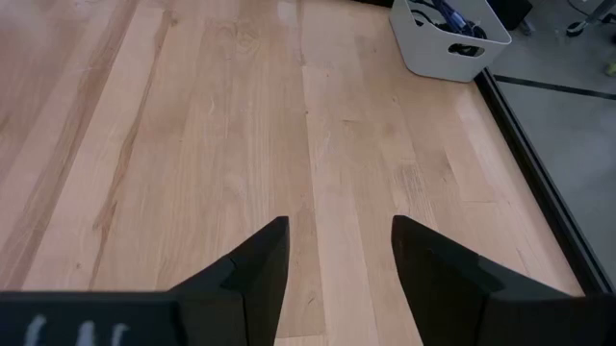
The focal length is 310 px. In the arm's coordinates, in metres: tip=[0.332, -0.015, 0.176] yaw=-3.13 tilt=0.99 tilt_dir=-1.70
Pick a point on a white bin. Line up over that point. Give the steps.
White bin: at (424, 42)
Where the gripper would land: (277, 322)
Offset right in the image ≈ 0.187 m
Offset up in the image ≈ 0.372 m
Image right, in the arm's axes = (cos(yaw), sin(yaw)) = (cos(-3.13), sin(-3.13)) = (-1.000, -0.012)
Image up, in the arm's axes = (-sin(yaw), cos(yaw)) = (0.012, -1.000)
Move = offset right · image right + offset up · image up = 0.187 · (-1.000, -0.012) + 0.372 · (0.012, -1.000) = (-0.183, -0.374) m
Target = tip + move = (0.332, -0.015) + (-0.183, -0.374) = (0.149, -0.389) m
Length of the move = √((-0.183)² + (-0.374)²) = 0.416 m
Lined up before the move (within 0.02 m)? 0.416 ≥ 0.02, so no
